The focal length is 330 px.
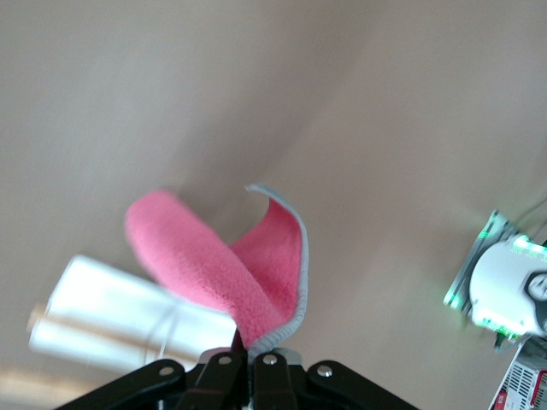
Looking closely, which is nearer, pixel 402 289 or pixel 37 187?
pixel 37 187

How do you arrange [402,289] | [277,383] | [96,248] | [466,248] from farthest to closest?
1. [466,248]
2. [402,289]
3. [96,248]
4. [277,383]

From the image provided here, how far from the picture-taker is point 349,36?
0.495 meters

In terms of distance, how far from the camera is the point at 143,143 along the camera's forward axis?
42.3 cm

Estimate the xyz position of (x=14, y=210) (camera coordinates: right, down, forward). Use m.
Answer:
(-0.309, 0.002, 0.387)

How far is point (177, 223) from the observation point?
0.212 meters

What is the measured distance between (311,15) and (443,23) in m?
0.244

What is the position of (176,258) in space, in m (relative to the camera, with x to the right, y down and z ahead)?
(-0.056, 0.028, 0.185)

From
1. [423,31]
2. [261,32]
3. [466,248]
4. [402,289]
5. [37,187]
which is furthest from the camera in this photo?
[466,248]

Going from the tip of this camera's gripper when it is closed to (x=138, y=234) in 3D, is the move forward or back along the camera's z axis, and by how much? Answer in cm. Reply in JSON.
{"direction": "forward", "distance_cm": 5.9}

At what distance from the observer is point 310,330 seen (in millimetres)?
552

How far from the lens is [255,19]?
1.463 feet

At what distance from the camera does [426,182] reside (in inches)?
23.15

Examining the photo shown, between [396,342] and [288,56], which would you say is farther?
[396,342]

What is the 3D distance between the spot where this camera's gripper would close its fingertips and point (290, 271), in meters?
0.036

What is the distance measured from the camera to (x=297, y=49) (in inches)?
18.58

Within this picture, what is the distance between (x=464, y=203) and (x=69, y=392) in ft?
2.324

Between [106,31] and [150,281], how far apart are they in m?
0.318

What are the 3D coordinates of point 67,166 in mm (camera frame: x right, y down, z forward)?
(-253, -51, 398)

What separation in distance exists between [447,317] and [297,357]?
0.642 metres

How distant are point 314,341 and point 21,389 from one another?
411 mm

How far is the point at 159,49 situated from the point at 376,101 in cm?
32.9

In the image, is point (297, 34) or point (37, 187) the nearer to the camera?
point (37, 187)

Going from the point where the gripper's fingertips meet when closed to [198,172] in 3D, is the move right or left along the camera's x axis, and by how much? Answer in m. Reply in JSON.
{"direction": "left", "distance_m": 0.095}

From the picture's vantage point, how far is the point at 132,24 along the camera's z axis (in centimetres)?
39.8

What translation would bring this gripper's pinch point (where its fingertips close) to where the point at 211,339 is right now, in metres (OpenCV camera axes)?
(-0.086, 0.134, 0.329)

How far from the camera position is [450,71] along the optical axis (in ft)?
1.868
